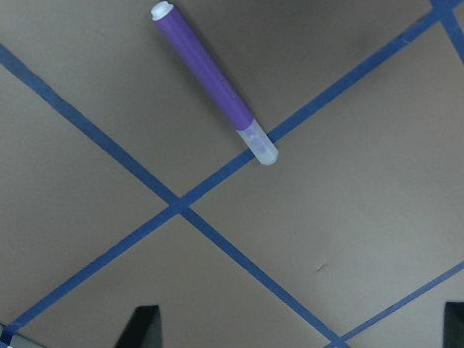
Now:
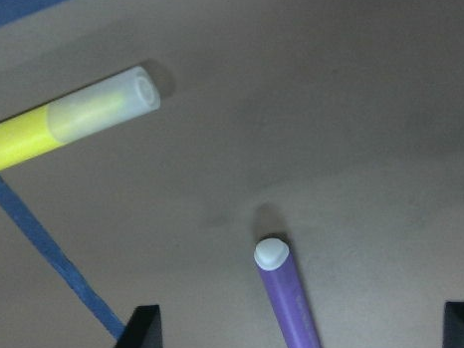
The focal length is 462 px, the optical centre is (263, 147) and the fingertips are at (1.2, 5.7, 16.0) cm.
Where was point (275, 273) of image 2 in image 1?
[165, 20]
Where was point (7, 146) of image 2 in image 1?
out of view
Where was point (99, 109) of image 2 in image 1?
out of view
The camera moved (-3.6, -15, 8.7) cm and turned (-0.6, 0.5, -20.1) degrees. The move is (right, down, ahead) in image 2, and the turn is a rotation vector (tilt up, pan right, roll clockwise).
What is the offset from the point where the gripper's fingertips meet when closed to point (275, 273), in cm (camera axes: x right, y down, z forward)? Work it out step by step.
Same point in image 1: (165, 20)
Lens distortion: small
With the camera's turn undone = (165, 20) rotated by (0.6, -0.5, 20.1) degrees = (211, -12)
Shift in y = -12 − 273 = -285 px
Pixels from centre = -12 − 147 = -159 px
Depth = (focal length × move down − pixels from centre × move ahead) / shift = (462 × (-15) − (-159) × 8.7) / (-285) = (-6930 − (-1383.3)) / (-285) = -5546.7 / (-285) = 19.5 cm
Right of the camera = (x − centre x) × depth / focal length = (275 − 263) × 19.5 / 462 = 0.5 cm
Down from the camera = (y − centre y) × depth / focal length = (273 − 147) × 19.5 / 462 = 5.3 cm
From the fingertips = (right, down, depth) − fingertips = (0.5, 5.3, 19.5) − (1.2, 5.7, 16.0) = (-0.7, -0.4, 3.5) cm
If I closed now, would that point be between the fingertips? no
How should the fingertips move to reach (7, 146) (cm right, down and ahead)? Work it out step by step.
Same point in image 1: out of view, so can't triangulate
Depth ≈ 16.3 cm
Right of the camera = (x − centre x) × depth / focal length = (7 − 263) × 16.3 / 462 = -9.0 cm
Down from the camera = (y − centre y) × depth / focal length = (146 − 147) × 16.3 / 462 = 0.0 cm
From the fingertips = (right, down, depth) − fingertips = (-9.0, 0.0, 16.3) − (1.2, 5.7, 16.0) = (-10.2, -5.7, 0.3) cm
If I closed now, would that point be between the fingertips? no
